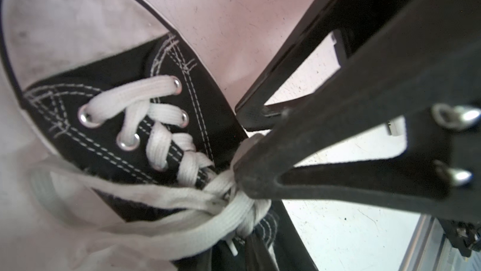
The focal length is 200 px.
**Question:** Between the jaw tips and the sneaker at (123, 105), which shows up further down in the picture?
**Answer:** The jaw tips are further down in the picture.

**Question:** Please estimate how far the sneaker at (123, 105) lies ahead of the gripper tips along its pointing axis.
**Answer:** Approximately 1.7 cm.

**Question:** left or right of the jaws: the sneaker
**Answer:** Left, as far as I can tell.

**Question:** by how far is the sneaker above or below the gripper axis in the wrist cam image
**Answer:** Jog 5.8 cm up.

